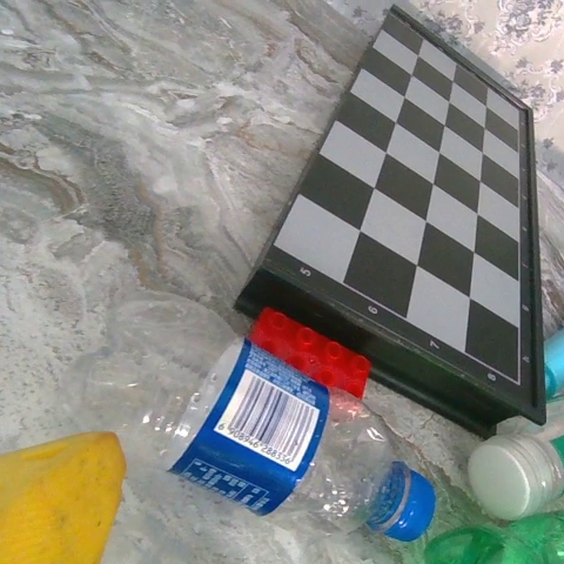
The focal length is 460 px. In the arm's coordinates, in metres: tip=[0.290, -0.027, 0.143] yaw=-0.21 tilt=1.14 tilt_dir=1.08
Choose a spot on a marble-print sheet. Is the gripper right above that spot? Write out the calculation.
Marble-print sheet: pixel (93, 141)
Spot straight below the gripper: (188, 530)
Error right in the picture ≈ -0.089 m
Error up in the picture ≈ 0.182 m
Picture right, in the arm's axes = (cos(yaw), sin(yaw)) = (cos(-0.21), sin(-0.21)) = (0.978, -0.208)
Picture up, in the arm's axes = (-sin(yaw), cos(yaw)) = (0.208, 0.978)
Move = error right × picture right + error up × picture up = -0.089 × (0.978, -0.208) + 0.182 × (0.208, 0.978) = (-0.049, 0.197) m
New position = tip + move = (0.290, -0.027) + (-0.049, 0.197) = (0.241, 0.170) m
Distance to move = √((-0.049)² + 0.197²) = 0.203 m
Lined up (within 0.02 m)? 0.203 ≥ 0.02, so no
